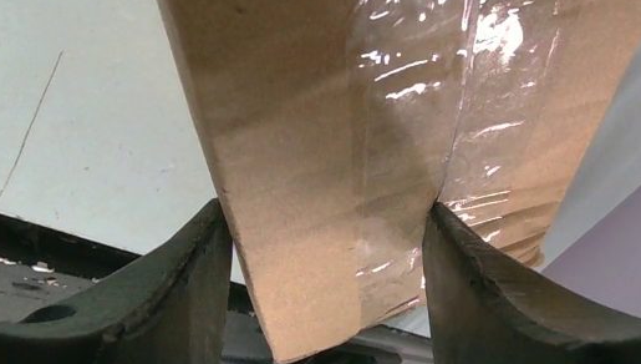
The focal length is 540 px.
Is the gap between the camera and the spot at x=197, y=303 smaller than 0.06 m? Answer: no
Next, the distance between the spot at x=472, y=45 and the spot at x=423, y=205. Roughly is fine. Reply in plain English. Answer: I'd say 0.05 m.
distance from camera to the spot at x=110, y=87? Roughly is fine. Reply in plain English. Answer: 0.21 m from the camera.
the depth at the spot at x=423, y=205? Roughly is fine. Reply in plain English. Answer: Close to 0.14 m.
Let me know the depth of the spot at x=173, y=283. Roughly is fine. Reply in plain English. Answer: Roughly 0.09 m from the viewpoint.
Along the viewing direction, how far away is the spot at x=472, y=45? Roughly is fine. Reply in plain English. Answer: Approximately 0.11 m.
